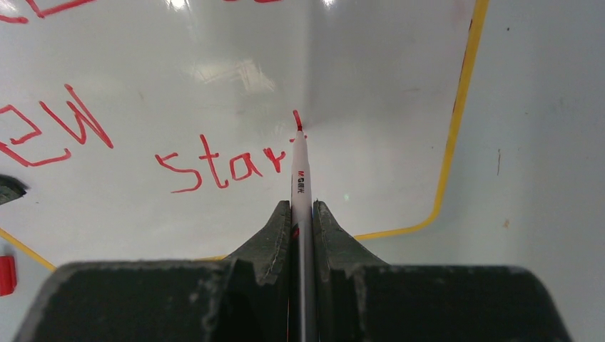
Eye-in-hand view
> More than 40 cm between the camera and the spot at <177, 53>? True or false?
false
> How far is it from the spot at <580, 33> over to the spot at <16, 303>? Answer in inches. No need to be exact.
25 in
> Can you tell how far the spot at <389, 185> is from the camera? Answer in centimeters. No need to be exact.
24 cm
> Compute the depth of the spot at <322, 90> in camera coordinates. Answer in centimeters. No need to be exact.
18 cm
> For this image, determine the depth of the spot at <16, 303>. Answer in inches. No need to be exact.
13 in
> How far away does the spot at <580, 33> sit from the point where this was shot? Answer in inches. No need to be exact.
11 in
